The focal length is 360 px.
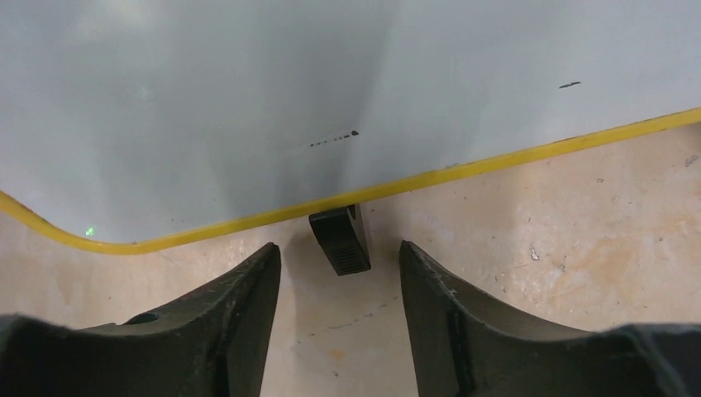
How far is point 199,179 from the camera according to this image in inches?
4.67

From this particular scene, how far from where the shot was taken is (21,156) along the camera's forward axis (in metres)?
0.106

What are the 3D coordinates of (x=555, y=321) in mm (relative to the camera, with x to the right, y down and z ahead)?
(82, 48, 142)

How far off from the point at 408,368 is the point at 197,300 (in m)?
0.098

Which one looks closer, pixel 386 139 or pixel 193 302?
pixel 193 302

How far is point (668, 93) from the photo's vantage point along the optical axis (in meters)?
0.097

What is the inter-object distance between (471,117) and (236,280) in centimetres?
8.1

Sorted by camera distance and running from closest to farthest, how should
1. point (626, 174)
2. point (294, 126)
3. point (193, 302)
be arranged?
point (193, 302) → point (294, 126) → point (626, 174)

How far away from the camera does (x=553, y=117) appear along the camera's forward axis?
0.333ft

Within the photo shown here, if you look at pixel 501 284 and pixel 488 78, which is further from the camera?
pixel 501 284

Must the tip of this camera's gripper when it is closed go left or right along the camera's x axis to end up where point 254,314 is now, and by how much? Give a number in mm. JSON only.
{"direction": "left", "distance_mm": 26}

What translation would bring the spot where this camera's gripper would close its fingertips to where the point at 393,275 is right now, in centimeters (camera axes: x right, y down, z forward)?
(2.2, 1.1, 0.2)

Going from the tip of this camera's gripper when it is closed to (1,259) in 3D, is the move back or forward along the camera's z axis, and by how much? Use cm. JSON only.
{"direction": "forward", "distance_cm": 2.4}

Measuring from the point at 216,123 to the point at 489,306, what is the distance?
0.088 m

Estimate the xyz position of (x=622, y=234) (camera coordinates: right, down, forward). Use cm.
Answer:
(10.9, 1.3, 14.1)

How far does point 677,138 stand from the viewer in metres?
0.140

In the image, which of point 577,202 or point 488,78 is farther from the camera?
point 577,202

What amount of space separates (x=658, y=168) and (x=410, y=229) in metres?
0.101

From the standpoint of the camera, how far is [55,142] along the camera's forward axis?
0.336 feet

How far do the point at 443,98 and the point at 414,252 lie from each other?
0.058 m

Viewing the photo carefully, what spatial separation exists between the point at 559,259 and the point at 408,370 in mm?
77

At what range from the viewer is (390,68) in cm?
9.5

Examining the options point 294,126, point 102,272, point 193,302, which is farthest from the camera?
point 102,272

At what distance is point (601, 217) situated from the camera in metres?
0.142

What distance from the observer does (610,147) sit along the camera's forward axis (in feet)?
0.470

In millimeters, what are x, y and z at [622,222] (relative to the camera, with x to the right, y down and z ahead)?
(109, 9, 141)

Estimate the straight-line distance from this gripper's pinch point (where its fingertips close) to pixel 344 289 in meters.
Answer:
0.018
